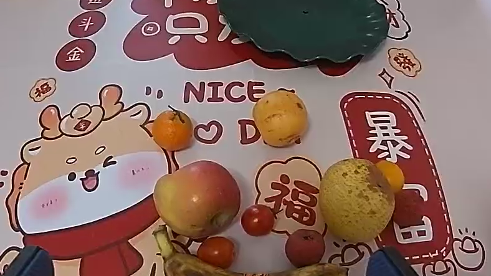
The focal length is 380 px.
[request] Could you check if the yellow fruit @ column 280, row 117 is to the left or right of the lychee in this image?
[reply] left
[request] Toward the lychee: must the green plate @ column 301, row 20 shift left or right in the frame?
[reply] right
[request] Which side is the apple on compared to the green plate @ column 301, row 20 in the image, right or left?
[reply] left
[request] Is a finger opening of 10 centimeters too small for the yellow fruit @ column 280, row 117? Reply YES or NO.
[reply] NO
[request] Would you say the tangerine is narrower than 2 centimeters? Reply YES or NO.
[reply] NO
